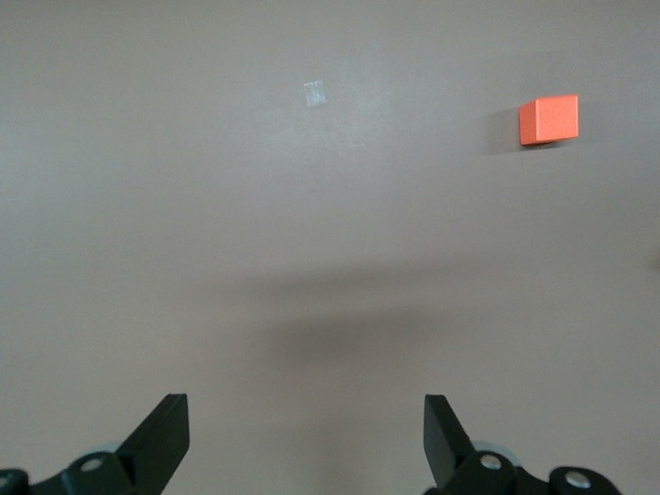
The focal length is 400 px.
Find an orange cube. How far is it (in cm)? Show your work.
Pixel: (551, 118)
Endpoints: (547, 97), (551, 141)
Apparent size = √((551 - 547)² + (141 - 97)²) = 44 px
True size ≈ 5.2 cm
Distance = focal length · true size / apparent size = 400 · 5.2 / 44 = 47.3 cm
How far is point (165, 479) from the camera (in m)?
0.129
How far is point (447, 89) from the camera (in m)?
0.513
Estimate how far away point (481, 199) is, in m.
0.535
